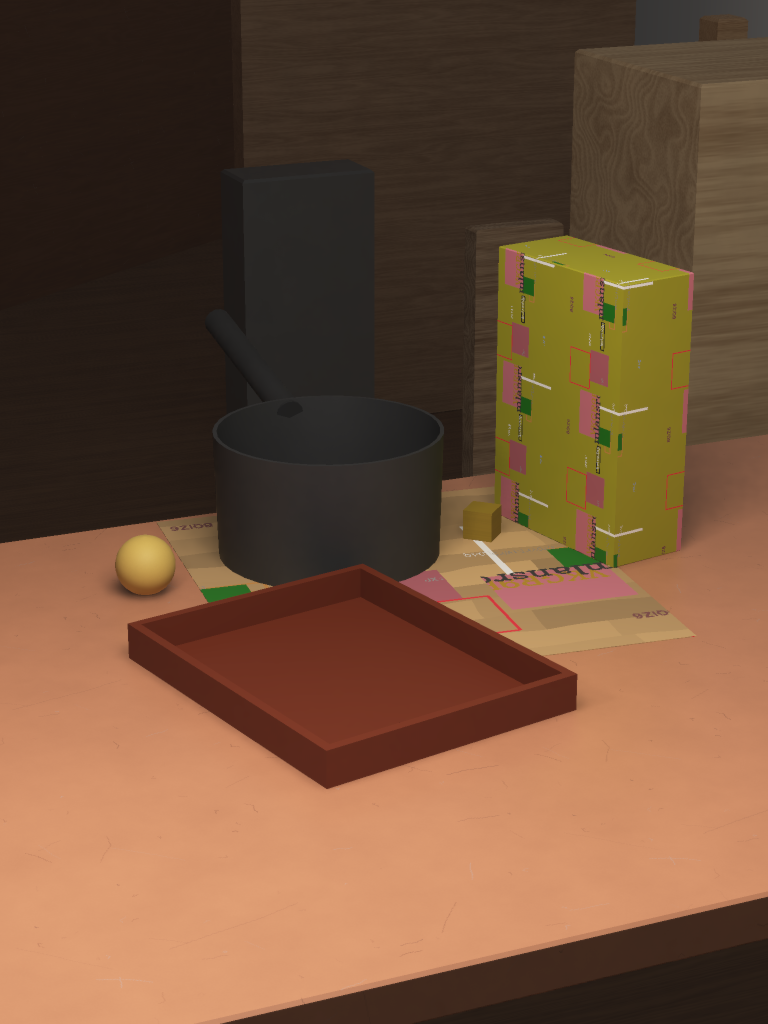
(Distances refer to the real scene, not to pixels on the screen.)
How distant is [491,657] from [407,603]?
9.4cm

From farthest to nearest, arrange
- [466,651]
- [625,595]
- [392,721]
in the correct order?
[625,595], [466,651], [392,721]

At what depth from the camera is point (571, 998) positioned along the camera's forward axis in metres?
2.555

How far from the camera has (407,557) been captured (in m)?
1.617

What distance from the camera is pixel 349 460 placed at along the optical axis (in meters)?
1.738

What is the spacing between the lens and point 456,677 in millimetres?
1452

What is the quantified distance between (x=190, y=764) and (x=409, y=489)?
1.098ft

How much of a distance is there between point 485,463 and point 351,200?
452 mm

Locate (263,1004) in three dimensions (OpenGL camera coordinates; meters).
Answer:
(-0.059, -0.240, -1.094)

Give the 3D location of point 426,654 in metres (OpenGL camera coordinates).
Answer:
(0.028, -0.094, -1.487)

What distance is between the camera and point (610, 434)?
5.302 feet

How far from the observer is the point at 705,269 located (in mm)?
2684

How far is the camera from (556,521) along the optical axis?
1690 millimetres

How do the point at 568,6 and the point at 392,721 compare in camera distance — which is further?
the point at 568,6

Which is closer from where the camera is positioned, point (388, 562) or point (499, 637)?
point (499, 637)

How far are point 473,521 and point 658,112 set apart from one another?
1149 millimetres

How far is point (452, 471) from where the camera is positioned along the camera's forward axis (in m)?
4.307
